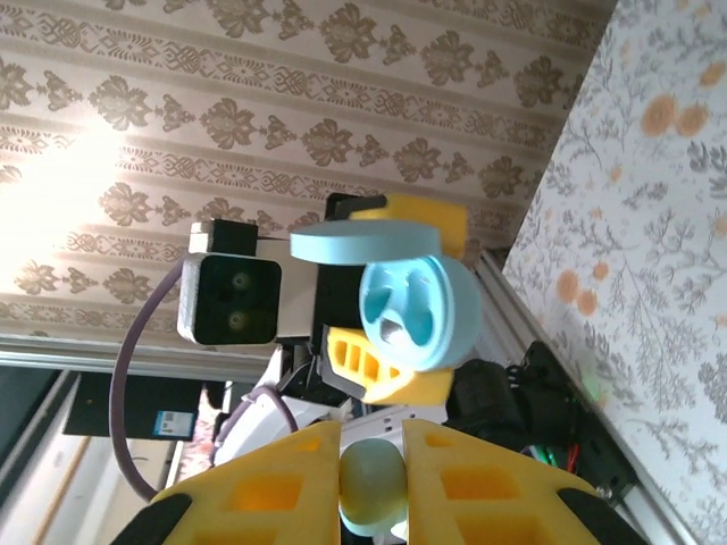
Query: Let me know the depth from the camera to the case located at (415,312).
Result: 15.0 cm
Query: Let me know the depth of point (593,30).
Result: 58.9 cm
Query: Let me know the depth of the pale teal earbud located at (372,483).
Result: 8.3 cm
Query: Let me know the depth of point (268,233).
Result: 68.9 cm
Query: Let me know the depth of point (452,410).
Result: 46.0 cm
